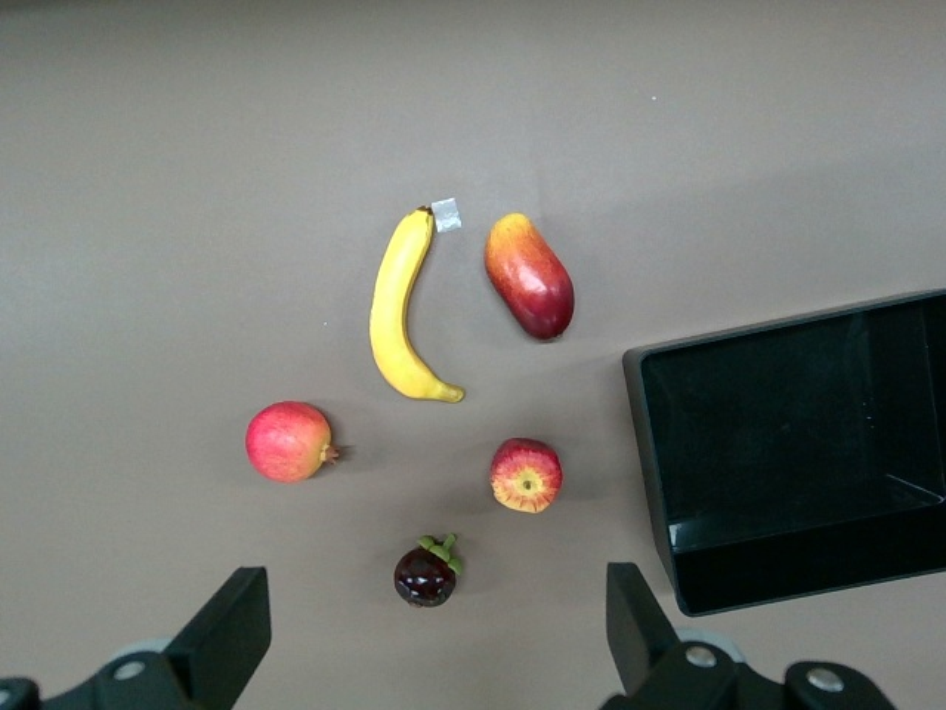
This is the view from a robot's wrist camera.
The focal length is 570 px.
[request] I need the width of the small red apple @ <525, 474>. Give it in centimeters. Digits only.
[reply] 6.5
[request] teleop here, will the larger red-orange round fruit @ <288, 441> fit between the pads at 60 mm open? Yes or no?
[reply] No.
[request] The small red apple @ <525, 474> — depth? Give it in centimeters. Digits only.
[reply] 52.5
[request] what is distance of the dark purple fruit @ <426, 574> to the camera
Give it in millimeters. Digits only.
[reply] 550
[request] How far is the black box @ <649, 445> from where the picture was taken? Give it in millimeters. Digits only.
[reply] 487
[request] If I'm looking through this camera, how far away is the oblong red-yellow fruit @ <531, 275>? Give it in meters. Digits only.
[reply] 0.512
